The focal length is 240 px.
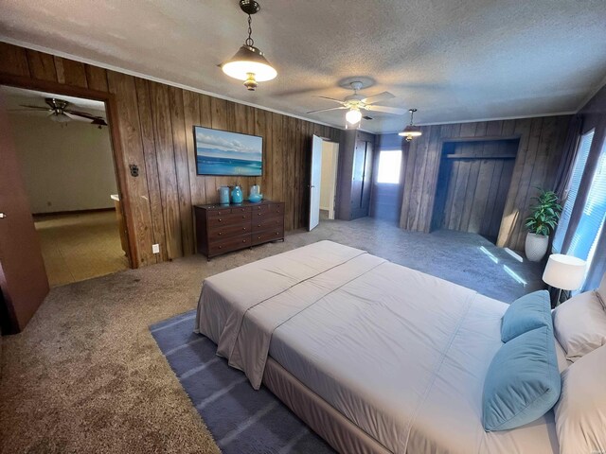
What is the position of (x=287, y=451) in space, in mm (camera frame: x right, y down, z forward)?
(-80, 1157, 1230)

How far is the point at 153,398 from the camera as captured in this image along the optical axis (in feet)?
4.83

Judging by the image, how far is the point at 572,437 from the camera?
0.77 meters

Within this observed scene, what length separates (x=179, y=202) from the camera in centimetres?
358

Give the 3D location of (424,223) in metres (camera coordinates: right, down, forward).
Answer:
(2.88, -0.08, 5.65)

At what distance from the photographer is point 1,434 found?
1245 mm

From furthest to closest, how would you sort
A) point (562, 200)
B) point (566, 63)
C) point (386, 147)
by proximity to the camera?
point (386, 147) > point (562, 200) > point (566, 63)

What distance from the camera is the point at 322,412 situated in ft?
3.96

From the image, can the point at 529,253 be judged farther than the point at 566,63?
Yes

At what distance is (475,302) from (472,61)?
2189mm

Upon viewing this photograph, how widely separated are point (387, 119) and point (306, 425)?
16.6ft

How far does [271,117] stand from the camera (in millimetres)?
4500

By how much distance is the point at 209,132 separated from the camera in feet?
12.1

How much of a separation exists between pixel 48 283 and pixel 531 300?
447cm

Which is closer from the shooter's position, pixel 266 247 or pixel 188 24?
pixel 188 24

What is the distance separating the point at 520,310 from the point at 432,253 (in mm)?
3023

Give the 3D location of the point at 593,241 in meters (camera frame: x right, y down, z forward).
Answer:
(2.56, 0.13, 2.11)

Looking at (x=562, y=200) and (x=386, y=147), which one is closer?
(x=562, y=200)

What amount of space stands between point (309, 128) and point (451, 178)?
12.0ft

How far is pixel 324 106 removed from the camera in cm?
412

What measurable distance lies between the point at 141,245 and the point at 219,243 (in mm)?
1003

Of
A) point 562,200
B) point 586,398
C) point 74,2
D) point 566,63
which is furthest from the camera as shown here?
point 562,200

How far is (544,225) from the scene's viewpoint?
3.79 m
